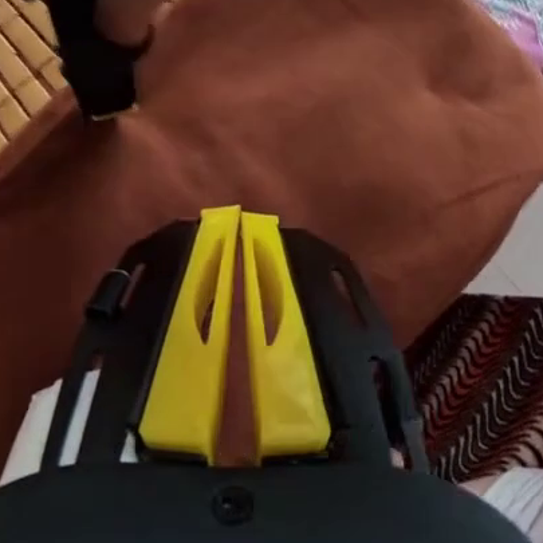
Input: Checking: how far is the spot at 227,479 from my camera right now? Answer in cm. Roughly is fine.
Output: ~5 cm
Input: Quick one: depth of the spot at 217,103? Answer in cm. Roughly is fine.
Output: ~26 cm
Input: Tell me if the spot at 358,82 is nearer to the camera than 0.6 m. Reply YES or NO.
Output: YES
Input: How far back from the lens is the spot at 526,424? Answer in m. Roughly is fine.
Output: ~0.32 m
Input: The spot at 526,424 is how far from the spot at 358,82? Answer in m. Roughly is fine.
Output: ~0.36 m
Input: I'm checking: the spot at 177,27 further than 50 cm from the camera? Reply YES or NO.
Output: NO
